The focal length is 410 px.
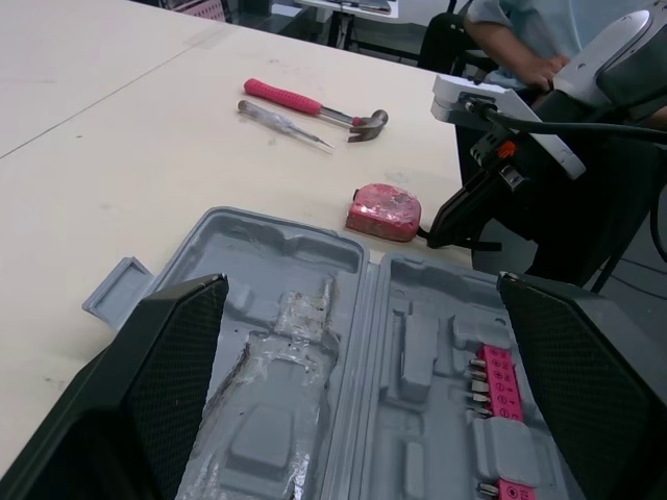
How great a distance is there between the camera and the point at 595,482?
6.7 cm

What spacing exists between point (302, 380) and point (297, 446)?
0.035 meters

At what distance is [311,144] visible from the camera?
1.419 ft

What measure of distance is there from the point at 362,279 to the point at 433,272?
0.176 ft

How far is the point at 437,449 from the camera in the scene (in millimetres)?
211

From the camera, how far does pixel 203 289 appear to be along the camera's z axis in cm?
9.0

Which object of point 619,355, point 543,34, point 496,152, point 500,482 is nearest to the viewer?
point 619,355

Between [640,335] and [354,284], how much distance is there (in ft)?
0.687

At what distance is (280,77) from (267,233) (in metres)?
0.349

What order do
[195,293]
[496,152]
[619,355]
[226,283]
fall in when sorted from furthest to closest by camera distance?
[496,152] > [226,283] > [195,293] > [619,355]

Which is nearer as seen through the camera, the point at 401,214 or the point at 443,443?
the point at 443,443

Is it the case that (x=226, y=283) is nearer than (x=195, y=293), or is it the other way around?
(x=195, y=293)

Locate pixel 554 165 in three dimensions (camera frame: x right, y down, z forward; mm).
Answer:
(146, -58, 263)

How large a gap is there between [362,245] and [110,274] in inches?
6.14

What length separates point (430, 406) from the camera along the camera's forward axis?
22.7cm

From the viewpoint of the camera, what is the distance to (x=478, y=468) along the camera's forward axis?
19.5 cm

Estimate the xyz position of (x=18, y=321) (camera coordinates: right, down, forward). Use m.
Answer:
(-0.170, 0.037, 0.225)

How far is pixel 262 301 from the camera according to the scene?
253 mm

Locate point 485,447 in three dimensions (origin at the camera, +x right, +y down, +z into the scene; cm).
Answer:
(7.7, 9.5, 20.1)

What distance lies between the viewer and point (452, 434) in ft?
0.722

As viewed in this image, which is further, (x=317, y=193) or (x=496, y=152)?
(x=317, y=193)

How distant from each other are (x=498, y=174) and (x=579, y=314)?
0.229m

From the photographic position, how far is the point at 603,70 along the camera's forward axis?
0.253 meters
